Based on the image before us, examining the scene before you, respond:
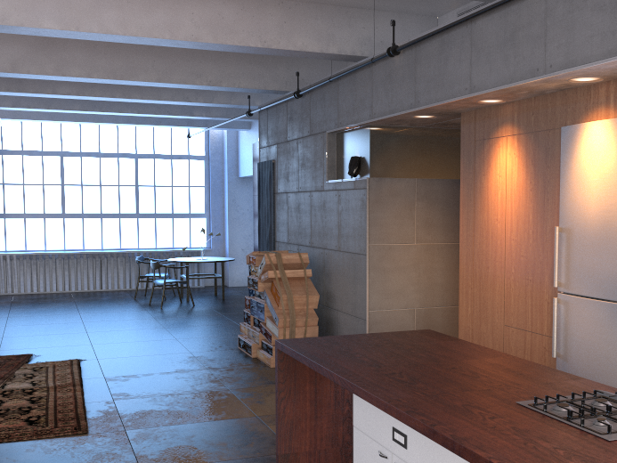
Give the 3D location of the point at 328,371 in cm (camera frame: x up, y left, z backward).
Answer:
(-76, -11, -424)

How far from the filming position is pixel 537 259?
20.2 feet

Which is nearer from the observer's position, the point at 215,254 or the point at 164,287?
the point at 164,287

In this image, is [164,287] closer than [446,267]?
No

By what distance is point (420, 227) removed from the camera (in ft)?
27.7

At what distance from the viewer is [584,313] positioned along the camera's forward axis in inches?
215

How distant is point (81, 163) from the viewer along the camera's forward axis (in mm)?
17756

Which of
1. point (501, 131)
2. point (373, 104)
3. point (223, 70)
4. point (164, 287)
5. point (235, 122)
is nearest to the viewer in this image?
point (501, 131)

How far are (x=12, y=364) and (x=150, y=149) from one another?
31.2 ft

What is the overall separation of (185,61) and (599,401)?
341 inches

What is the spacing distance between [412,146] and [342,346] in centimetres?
414

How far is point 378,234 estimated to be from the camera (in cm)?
829

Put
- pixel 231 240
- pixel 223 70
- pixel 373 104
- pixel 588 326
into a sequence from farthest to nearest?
pixel 231 240, pixel 223 70, pixel 373 104, pixel 588 326

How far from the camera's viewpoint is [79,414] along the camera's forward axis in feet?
23.3

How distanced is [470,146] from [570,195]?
1.64 meters

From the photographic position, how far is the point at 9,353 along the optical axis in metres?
10.3

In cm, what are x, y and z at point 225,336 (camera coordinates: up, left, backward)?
(-149, 117, -1133)

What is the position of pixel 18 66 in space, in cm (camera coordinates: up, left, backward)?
(202, 355, -1029)

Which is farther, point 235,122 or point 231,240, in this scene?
point 231,240

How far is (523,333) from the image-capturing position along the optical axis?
632 cm

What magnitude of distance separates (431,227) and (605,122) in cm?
337

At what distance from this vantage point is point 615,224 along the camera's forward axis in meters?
5.17

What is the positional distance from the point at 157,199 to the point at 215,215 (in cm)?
135
